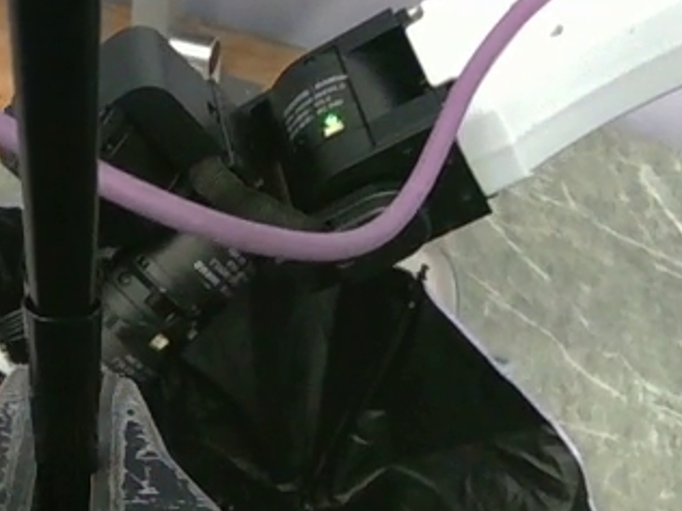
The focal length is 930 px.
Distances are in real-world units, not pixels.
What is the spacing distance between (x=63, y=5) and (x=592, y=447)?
0.604 metres

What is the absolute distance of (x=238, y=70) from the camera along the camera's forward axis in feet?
2.646

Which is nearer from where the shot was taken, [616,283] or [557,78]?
[557,78]

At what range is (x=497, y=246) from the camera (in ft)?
2.408

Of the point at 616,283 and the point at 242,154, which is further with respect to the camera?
the point at 616,283

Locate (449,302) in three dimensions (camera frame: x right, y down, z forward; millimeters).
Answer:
(71, 33, 674)

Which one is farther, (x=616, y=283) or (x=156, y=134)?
(x=616, y=283)

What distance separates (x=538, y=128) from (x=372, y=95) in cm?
5.6

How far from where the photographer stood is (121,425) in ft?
0.364

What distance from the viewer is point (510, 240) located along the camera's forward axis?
74.1cm

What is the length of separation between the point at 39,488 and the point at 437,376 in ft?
1.214

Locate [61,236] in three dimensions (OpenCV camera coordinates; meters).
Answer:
(-0.025, -0.002, 0.080)

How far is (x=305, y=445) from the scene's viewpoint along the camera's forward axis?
0.472 meters

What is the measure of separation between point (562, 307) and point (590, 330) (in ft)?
0.081

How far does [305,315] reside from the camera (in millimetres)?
429

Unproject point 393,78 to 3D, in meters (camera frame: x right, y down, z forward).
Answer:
(0.017, -0.063, 0.347)

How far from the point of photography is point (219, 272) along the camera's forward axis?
0.348m

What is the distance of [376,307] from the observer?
0.434 m

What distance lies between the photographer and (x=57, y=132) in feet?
0.239

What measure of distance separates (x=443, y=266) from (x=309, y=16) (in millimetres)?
321

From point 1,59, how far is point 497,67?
557mm
